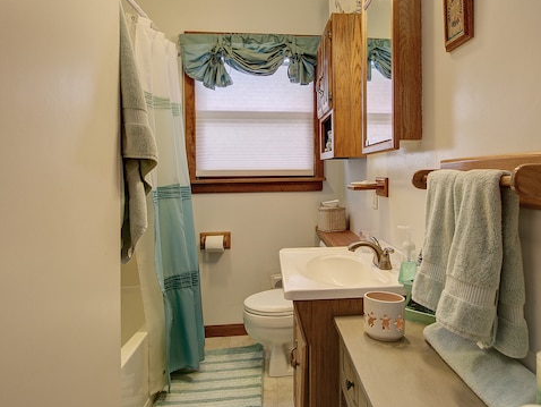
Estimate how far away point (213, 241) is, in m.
2.844
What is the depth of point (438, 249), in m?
0.921
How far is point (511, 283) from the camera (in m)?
0.770
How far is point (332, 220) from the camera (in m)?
2.664
